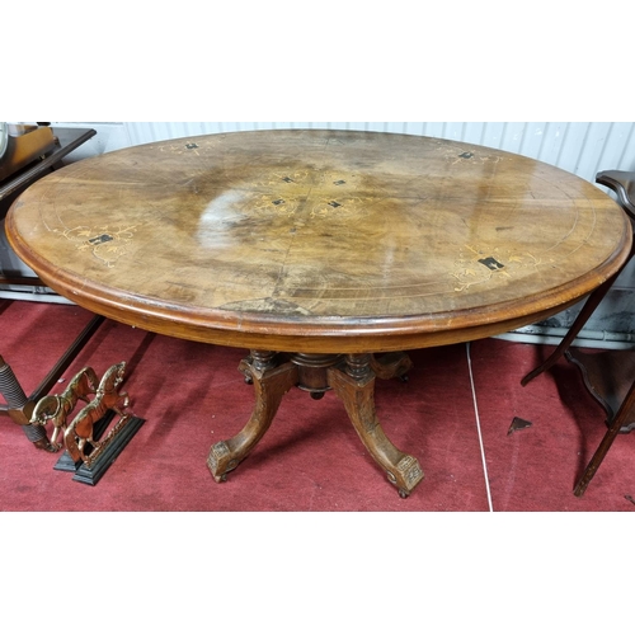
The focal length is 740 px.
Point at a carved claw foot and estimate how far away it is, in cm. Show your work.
Location: (370, 423)
Edge pixels: (347, 357), (409, 494)
Size in pixels = √((409 - 347)² + (494 - 357)²) = 150 px
Physical size ≈ 37.5 cm
Depth = focal length · physical size / size in pixels = 740 · 37.5 / 150 = 185.0 cm
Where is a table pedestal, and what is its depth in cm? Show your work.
Location: (316, 384)
Edge pixels: (255, 401), (375, 412)
Size in pixels = √((375 - 255)² + (412 - 401)²) = 121 px
Physical size ≈ 29.7 cm
Depth = focal length · physical size / size in pixels = 740 · 29.7 / 121 = 181.6 cm
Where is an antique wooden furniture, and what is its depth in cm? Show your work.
Location: (321, 257)
Edge pixels: (12, 241), (626, 257)
Size in pixels = √((626 - 12)² + (257 - 241)²) = 614 px
Physical size ≈ 130.5 cm
Depth = focal length · physical size / size in pixels = 740 · 130.5 / 614 = 157.3 cm
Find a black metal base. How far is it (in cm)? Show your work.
Location: (104, 455)
Edge pixels: (73, 478), (139, 418)
Size in pixels = √((139 - 73)² + (478 - 418)²) = 89 px
Physical size ≈ 23.7 cm
Depth = focal length · physical size / size in pixels = 740 · 23.7 / 89 = 197.1 cm
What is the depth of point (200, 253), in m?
1.50
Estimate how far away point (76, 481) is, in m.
1.93
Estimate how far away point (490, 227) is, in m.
1.58
